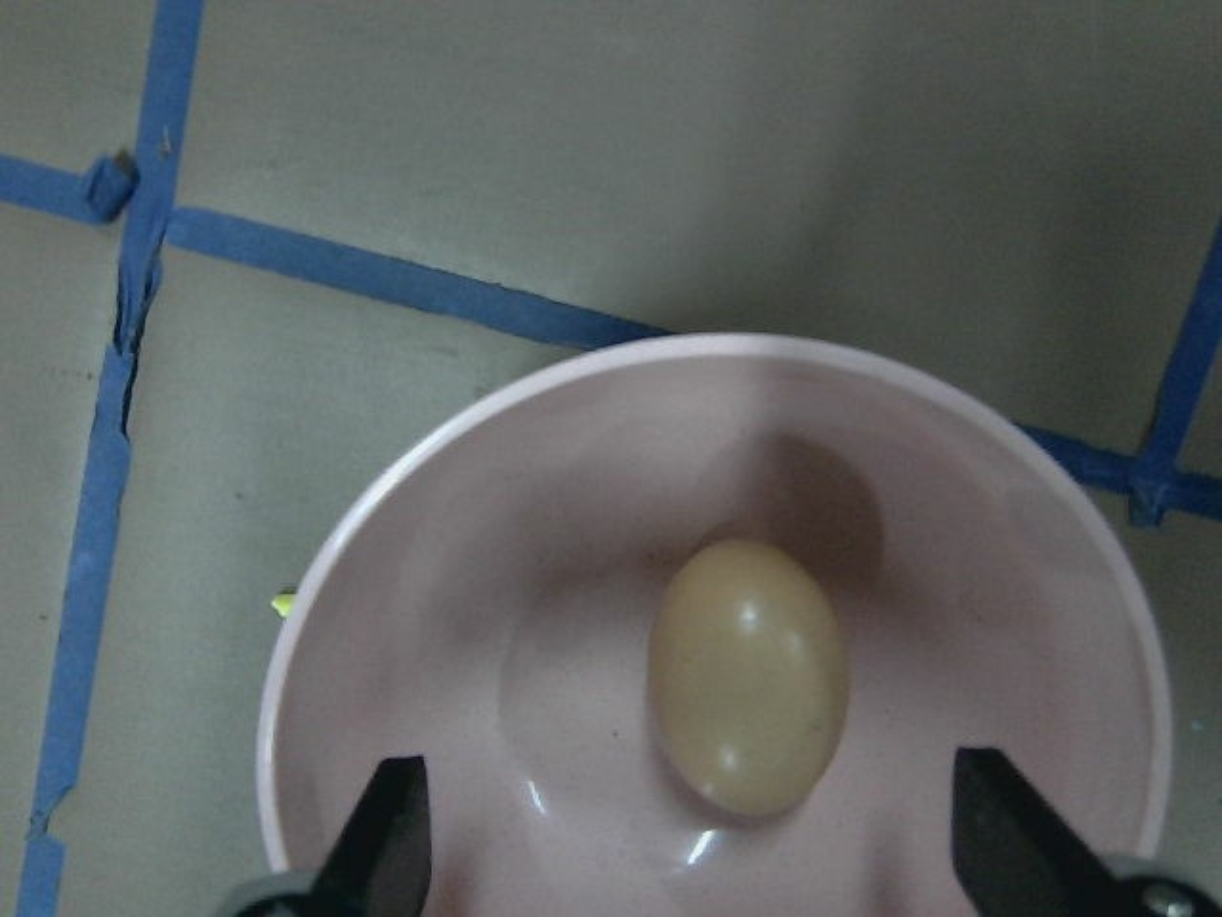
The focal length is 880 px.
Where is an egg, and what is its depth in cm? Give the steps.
Position in the image: (749, 667)
Opposite edges: (747, 541), (747, 814)
Apparent span = 814 - 541 = 273 px
Real span ≈ 5.7 cm
Depth = focal length · real span / apparent span = 880 · 5.7 / 273 = 18.4 cm
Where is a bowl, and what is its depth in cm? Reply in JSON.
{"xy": [468, 625], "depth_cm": 19.8}
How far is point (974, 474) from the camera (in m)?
0.156
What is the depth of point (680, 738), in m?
0.186
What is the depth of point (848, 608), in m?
0.203
